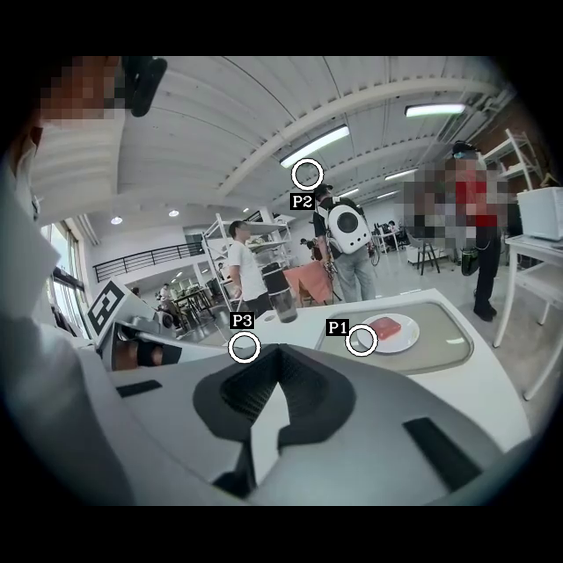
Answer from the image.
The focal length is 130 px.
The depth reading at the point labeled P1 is 287mm.
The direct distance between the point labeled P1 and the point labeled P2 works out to 3982mm.
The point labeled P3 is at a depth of 459mm.
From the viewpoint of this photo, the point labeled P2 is 2965mm away.
